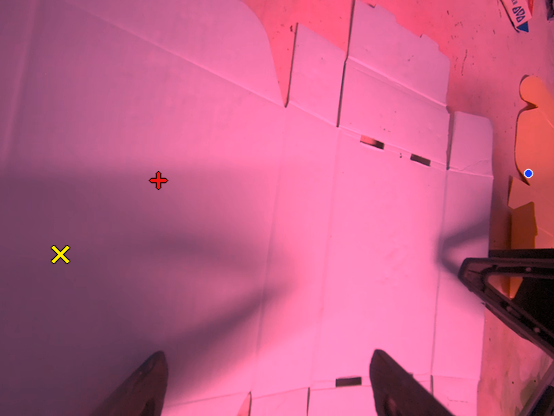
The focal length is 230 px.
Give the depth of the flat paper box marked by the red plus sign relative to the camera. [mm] 98mm
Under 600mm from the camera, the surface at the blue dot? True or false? true
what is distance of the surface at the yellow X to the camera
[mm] 79mm
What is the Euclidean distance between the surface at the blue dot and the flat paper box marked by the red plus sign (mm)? 458mm
